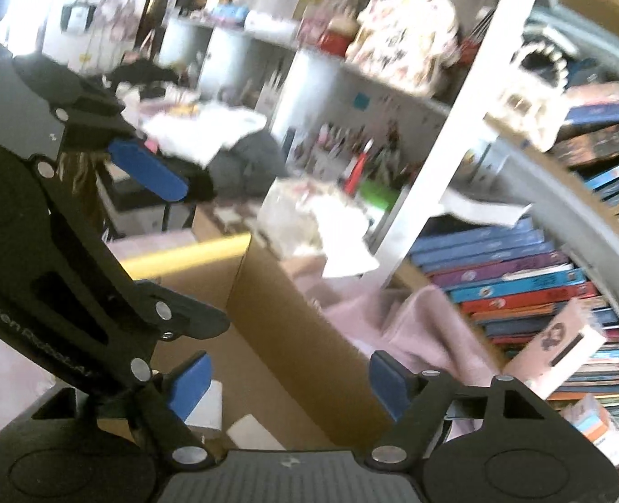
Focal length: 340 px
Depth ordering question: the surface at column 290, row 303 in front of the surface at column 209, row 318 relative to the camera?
no
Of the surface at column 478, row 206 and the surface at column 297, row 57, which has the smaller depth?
the surface at column 478, row 206
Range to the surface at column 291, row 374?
32.0 centimeters
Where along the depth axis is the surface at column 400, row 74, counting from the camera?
44.6 centimeters
